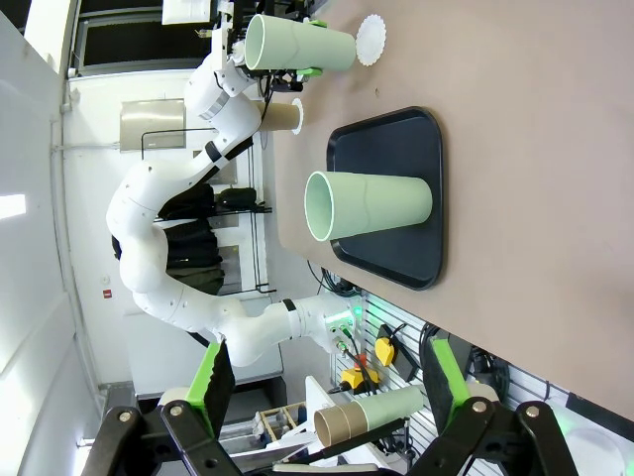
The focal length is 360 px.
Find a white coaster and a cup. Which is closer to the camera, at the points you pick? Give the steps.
White coaster: pixel (370, 37), depth ~ 54.5 cm
Cup: pixel (347, 203), depth ~ 40.9 cm
Compare the depths: 40.9 < 54.5
Closer to the camera: cup
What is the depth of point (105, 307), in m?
3.84
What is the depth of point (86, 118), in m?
3.42
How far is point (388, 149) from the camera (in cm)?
55.3
